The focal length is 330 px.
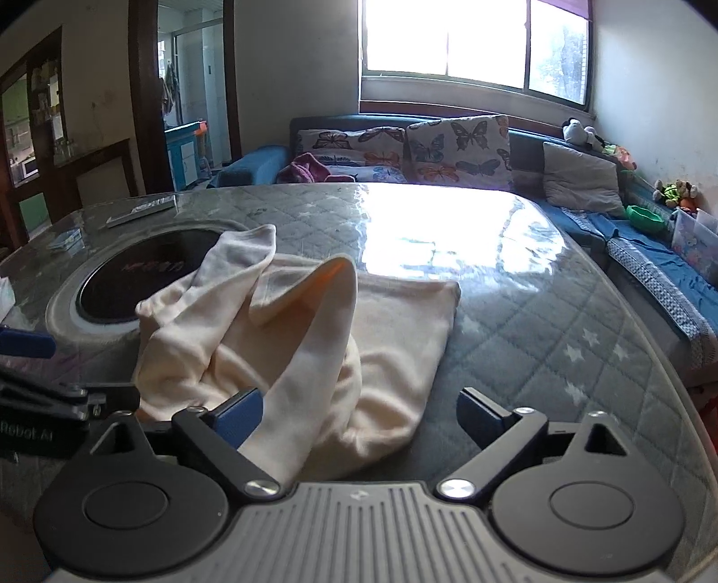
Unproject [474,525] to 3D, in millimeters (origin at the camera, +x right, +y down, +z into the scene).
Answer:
(19, 35, 43)

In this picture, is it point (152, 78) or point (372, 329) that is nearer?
point (372, 329)

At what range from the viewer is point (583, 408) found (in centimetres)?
20.5

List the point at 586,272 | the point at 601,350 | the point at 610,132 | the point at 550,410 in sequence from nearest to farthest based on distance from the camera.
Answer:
the point at 550,410, the point at 601,350, the point at 586,272, the point at 610,132

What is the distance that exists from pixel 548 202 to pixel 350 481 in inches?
78.14

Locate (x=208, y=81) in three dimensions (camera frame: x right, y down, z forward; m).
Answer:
(-1.871, -2.836, 3.107)

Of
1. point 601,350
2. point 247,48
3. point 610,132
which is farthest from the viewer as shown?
point 610,132

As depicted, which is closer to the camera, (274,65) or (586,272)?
(586,272)

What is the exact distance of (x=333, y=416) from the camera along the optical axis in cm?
17.7

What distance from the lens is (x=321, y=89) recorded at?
5.556 ft

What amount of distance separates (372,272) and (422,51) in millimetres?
2696

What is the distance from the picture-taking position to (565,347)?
0.846 feet

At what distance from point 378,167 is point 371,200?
126.4 centimetres

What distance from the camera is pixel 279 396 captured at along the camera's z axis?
180mm

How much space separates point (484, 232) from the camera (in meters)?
0.447

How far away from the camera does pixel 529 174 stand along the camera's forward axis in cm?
175.7

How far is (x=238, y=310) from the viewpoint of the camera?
26.8 cm

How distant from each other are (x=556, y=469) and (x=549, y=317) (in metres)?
0.282

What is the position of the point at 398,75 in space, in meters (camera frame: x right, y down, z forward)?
(0.314, -1.866, 2.162)

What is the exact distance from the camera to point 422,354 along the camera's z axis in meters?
0.243

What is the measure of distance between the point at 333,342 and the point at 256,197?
0.469m

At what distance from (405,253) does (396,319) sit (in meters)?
0.134

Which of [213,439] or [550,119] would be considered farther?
[550,119]
